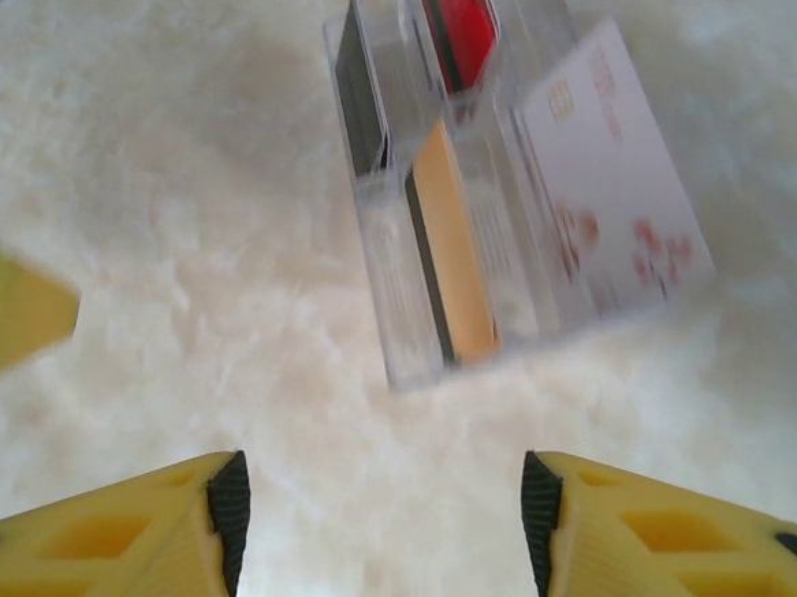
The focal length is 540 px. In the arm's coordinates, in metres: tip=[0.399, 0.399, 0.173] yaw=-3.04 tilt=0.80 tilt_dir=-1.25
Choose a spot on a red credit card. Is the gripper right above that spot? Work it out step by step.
Red credit card: pixel (460, 15)
Spot straight below the gripper: (460, 462)
Error right in the image ≈ 0.014 m
Error up in the image ≈ 0.171 m
Image right, in the arm's axes = (cos(yaw), sin(yaw)) = (cos(-3.04), sin(-3.04)) = (-0.995, -0.101)
Image up, in the arm's axes = (-sin(yaw), cos(yaw)) = (0.101, -0.995)
Move = error right × image right + error up × image up = 0.014 × (-0.995, -0.101) + 0.171 × (0.101, -0.995) = (0.003, -0.172) m
Target = tip + move = (0.399, 0.399) + (0.003, -0.172) = (0.402, 0.227) m
Length of the move = √(0.003² + (-0.172)²) = 0.172 m
Lined up (within 0.02 m)? 0.172 ≥ 0.02, so no
